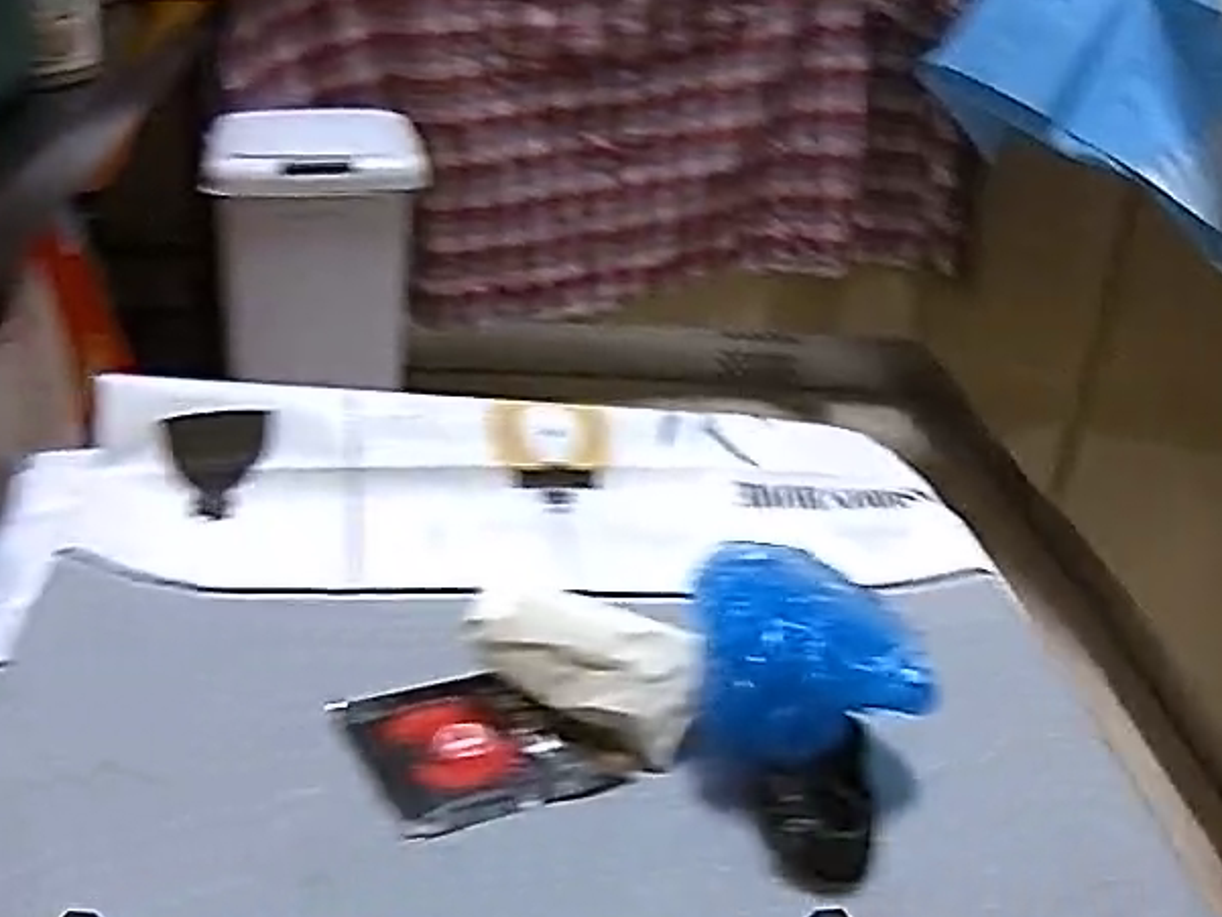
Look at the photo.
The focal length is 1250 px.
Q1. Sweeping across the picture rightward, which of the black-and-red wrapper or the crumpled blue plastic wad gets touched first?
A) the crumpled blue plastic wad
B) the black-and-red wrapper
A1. B) the black-and-red wrapper

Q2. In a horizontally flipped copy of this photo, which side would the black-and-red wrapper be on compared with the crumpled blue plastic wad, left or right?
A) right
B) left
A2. A) right

